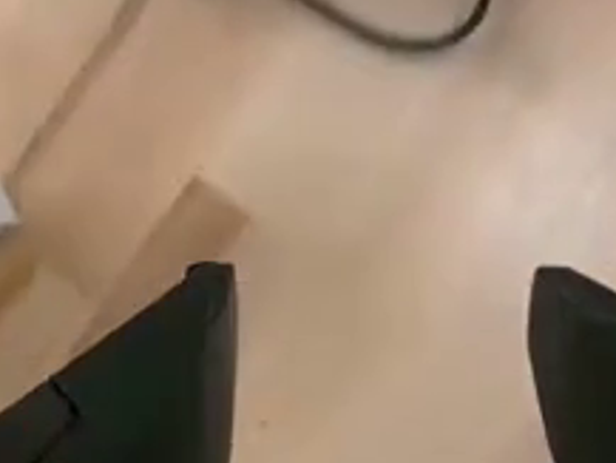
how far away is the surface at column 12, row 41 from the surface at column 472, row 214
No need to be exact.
16 centimeters

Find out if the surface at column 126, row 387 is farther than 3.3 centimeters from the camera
yes

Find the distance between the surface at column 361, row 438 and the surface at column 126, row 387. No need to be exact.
24 centimeters

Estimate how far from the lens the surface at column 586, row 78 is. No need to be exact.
29 centimeters

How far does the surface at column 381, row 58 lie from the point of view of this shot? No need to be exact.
29 centimeters

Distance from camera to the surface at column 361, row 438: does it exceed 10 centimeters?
yes

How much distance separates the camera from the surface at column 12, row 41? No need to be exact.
29 centimeters

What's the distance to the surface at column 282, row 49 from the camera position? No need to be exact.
29 centimeters

